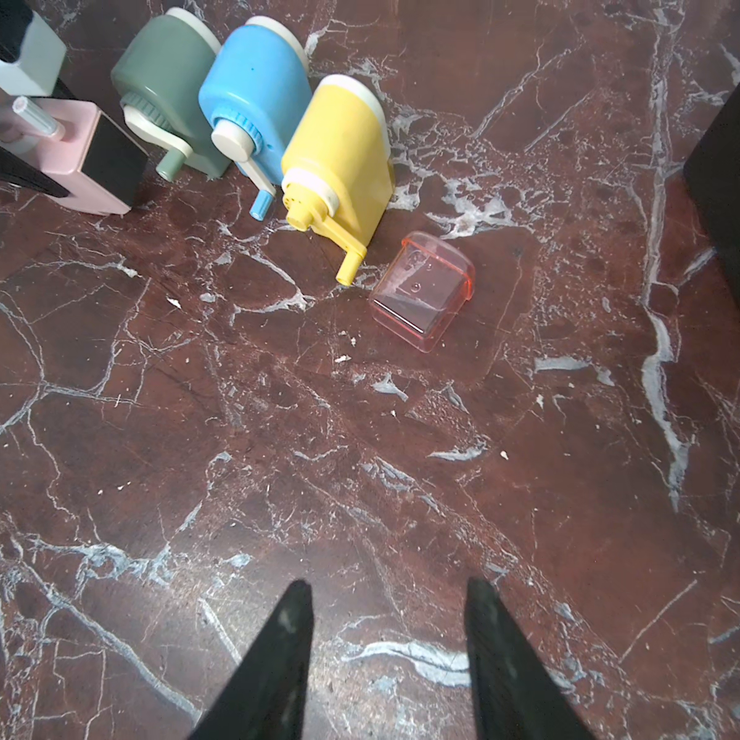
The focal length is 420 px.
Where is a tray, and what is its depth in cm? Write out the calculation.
Pixel: (422, 291)
Endpoints: (389, 265), (457, 313)
Size in pixels = √((457 - 389)² + (313 - 265)²) = 83 px
True size ≈ 5.4 cm
Depth = focal length × true size / size in pixels = 420 × 5.4 / 83 = 27.3 cm
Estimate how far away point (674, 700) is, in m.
0.221
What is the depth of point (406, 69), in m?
0.351
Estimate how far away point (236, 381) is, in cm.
30.1
